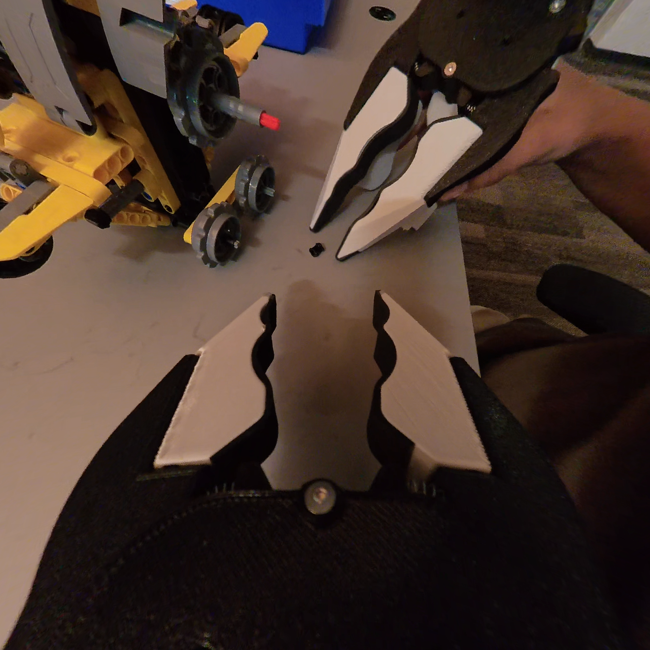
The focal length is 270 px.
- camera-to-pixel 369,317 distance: 18.4 centimetres
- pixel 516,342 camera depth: 25.6 centimetres
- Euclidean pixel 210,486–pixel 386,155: 22.0 centimetres
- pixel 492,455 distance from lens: 6.4 centimetres
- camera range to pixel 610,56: 198.4 centimetres
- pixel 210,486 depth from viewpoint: 6.0 centimetres
